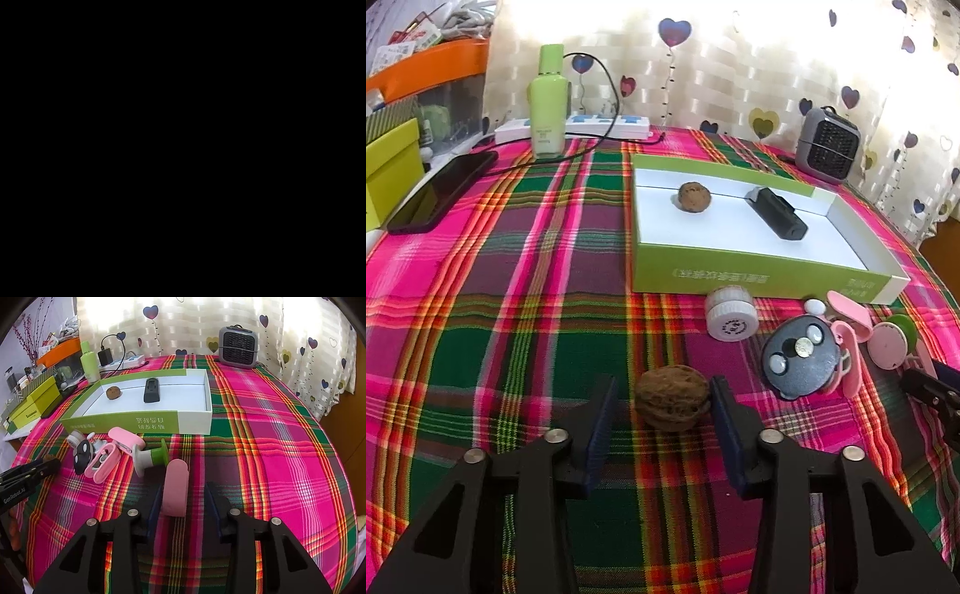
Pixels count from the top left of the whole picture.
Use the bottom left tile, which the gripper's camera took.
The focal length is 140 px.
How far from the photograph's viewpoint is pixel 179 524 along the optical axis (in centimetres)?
10.7

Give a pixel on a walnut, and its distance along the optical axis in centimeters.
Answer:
[114,392], 23.8 centimeters

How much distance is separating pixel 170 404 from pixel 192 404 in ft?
0.113

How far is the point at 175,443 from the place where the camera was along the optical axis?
0.541ft

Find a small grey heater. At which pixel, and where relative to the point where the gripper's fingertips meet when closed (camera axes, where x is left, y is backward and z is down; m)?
(238, 348), offset (-0.160, -0.172, -0.327)

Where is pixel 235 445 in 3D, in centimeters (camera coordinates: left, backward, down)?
(-6.3, -15.7, -0.6)

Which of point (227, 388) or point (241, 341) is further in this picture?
point (241, 341)

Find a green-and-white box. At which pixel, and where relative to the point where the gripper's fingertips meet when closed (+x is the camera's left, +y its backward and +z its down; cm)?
(194, 421), offset (-1.3, -2.6, -6.8)

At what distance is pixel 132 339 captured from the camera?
1.455 ft

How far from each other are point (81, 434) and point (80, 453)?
4.1cm

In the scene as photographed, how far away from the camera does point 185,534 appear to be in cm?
10.1

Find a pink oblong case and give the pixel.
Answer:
(175, 488)

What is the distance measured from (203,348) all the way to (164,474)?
570 millimetres

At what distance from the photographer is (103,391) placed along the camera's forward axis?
0.909ft

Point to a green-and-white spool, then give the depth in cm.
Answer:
(152, 458), 12.6 cm

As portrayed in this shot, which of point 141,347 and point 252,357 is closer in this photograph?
point 252,357

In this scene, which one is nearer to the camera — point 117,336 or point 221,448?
point 221,448

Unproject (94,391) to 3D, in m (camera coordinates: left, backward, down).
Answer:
(0.193, -0.247, -0.129)

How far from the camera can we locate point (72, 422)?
169 mm

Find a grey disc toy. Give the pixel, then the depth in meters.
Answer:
[75,439], 0.153 meters

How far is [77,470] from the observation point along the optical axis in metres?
0.139

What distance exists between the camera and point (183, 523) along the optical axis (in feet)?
0.354

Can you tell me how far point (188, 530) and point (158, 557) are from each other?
0.116 feet
